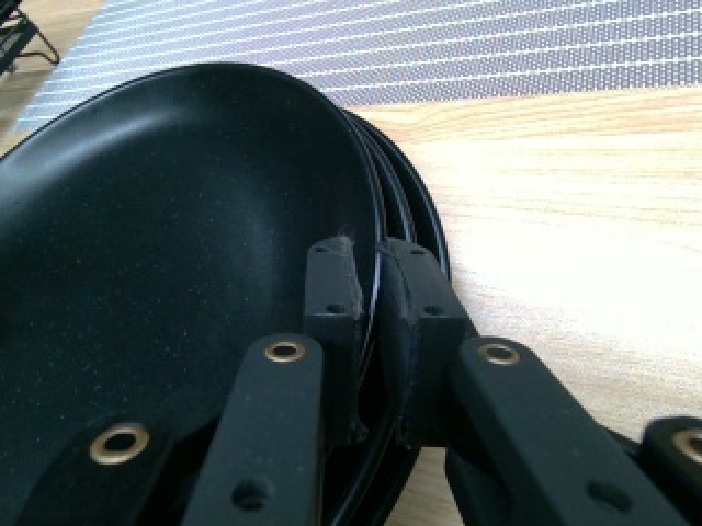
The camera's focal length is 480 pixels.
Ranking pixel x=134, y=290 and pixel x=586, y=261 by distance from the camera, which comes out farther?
pixel x=134, y=290

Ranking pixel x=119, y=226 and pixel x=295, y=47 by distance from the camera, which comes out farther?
pixel x=295, y=47

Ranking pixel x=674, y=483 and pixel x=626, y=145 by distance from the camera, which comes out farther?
pixel x=626, y=145

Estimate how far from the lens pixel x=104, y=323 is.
around 18.4 cm

